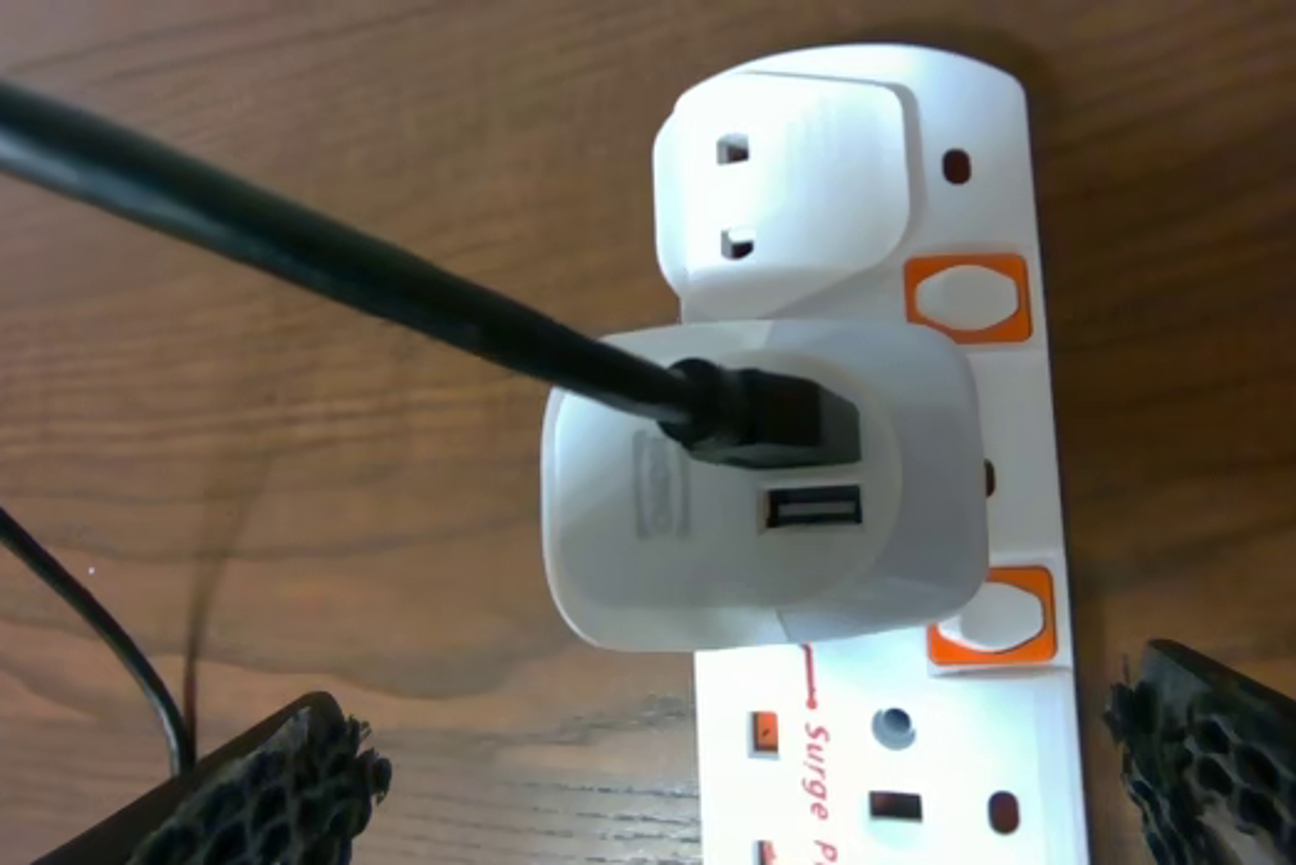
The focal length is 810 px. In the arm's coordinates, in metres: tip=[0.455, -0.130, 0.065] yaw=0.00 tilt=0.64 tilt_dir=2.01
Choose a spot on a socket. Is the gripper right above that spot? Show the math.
Socket: pixel (920, 769)
Going straight down, the gripper lands at: (800, 676)
Error right in the picture: about 0.020 m
Error up in the picture: about -0.015 m
Picture right, in the arm's axes = (cos(yaw), sin(yaw)) = (cos(0.00), sin(0.00)) = (1.000, 0.000)
Picture up, in the arm's axes = (-sin(yaw), cos(yaw)) = (0.000, 1.000)
Move = error right * picture right + error up * picture up = 0.020 * (1.000, 0.000) + (-0.015) * (0.000, 1.000) = (0.020, -0.015) m
Target = tip + move = (0.455, -0.130) + (0.020, -0.015) = (0.475, -0.145) m
Length of the move = sqrt(0.020^2 + (-0.015)^2) = 0.025 m
Lined up (within 0.02 m)? 0.025 >= 0.02, so no
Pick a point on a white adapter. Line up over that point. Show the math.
White adapter: pixel (757, 484)
Going straight down, the gripper lands at: (800, 676)
Error right in the picture: about 0.001 m
Error up in the picture: about 0.031 m
Picture right, in the arm's axes = (cos(yaw), sin(yaw)) = (cos(0.00), sin(0.00)) = (1.000, 0.000)
Picture up, in the arm's axes = (-sin(yaw), cos(yaw)) = (0.000, 1.000)
Move = error right * picture right + error up * picture up = 0.001 * (1.000, 0.000) + 0.031 * (0.000, 1.000) = (0.001, 0.031) m
Target = tip + move = (0.455, -0.130) + (0.001, 0.031) = (0.456, -0.099) m
Length of the move = sqrt(0.001^2 + 0.031^2) = 0.031 m
Already lined up (within 0.02 m)? 0.031 >= 0.02, so no
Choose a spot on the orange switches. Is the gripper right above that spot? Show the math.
Orange switches: pixel (967, 293)
Going straight down, the gripper lands at: (800, 676)
Error right in the picture: about 0.031 m
Error up in the picture: about 0.067 m
Picture right, in the arm's axes = (cos(yaw), sin(yaw)) = (cos(0.00), sin(0.00)) = (1.000, 0.000)
Picture up, in the arm's axes = (-sin(yaw), cos(yaw)) = (0.000, 1.000)
Move = error right * picture right + error up * picture up = 0.031 * (1.000, 0.000) + 0.067 * (0.000, 1.000) = (0.031, 0.067) m
Target = tip + move = (0.455, -0.130) + (0.031, 0.067) = (0.486, -0.063) m
Length of the move = sqrt(0.031^2 + 0.067^2) = 0.074 m
Lined up (within 0.02 m)? 0.074 >= 0.02, so no
